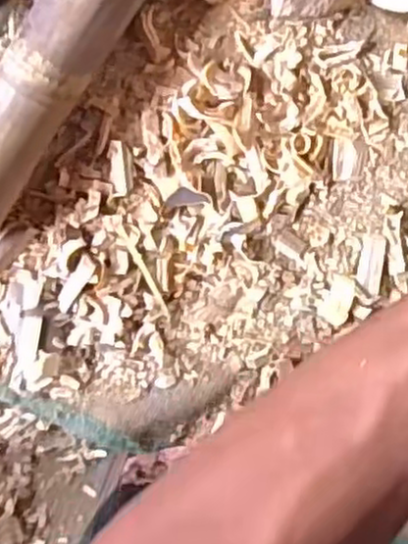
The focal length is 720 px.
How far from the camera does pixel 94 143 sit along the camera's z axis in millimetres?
486

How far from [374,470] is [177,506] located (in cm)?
6.7

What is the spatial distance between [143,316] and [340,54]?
0.735 ft

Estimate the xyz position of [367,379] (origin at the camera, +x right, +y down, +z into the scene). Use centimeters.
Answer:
(5.8, 3.7, 25.9)

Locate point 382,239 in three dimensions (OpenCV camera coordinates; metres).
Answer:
(0.125, -0.023, 0.496)

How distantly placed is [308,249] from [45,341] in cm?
19.1

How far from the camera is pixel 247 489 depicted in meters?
0.25

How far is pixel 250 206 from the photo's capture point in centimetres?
48.7

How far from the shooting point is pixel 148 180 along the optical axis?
48.8 centimetres

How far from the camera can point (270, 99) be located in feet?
1.53

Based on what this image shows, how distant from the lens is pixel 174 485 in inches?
10.43

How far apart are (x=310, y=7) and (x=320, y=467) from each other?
0.29 metres

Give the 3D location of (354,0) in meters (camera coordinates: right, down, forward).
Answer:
(0.099, -0.178, 0.448)

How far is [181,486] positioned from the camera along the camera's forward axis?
0.861 ft

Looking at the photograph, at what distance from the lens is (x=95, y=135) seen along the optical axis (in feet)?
1.59

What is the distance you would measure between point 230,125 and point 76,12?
123mm

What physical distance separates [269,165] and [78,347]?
184 millimetres

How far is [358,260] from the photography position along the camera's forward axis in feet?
1.65
